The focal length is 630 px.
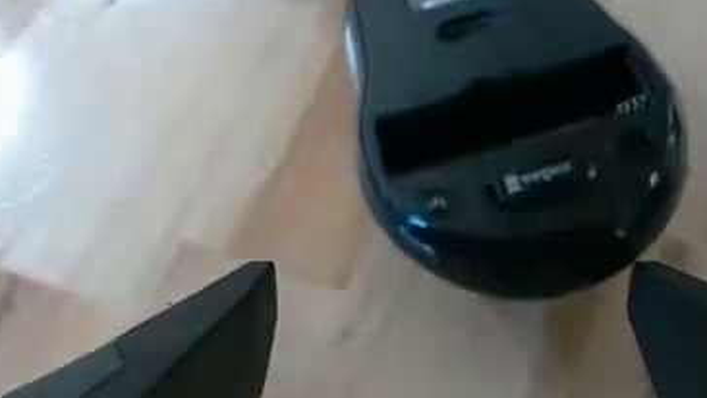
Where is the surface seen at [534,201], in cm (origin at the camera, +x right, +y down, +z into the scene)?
(3.1, 0.0, 10.7)

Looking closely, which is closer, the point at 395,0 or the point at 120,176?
the point at 395,0

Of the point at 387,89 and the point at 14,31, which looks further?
the point at 14,31

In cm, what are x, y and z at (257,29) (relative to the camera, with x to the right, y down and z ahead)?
(-2.9, -5.2, 19.2)

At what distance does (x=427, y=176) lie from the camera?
0.377 ft

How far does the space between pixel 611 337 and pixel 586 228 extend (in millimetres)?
41

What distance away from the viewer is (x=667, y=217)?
10.6cm

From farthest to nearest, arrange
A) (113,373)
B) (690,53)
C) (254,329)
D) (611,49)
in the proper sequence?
(690,53) → (611,49) → (254,329) → (113,373)

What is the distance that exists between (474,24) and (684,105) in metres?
0.069

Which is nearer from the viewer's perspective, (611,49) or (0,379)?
(611,49)

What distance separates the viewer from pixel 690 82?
16.3 centimetres

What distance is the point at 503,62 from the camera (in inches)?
4.84

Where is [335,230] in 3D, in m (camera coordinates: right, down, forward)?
(-0.004, 0.008, 0.153)

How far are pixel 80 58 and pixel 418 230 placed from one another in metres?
0.135

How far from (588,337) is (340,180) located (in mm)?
70

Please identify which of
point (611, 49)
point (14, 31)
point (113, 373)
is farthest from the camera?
point (14, 31)

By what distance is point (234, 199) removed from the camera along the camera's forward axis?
161 millimetres

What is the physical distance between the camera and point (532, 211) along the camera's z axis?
106 mm

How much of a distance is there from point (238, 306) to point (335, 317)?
5.7cm

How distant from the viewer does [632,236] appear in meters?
0.104

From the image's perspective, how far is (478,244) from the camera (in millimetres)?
106

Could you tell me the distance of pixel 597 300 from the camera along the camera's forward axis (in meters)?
0.136

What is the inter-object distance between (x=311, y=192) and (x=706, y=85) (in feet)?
0.359
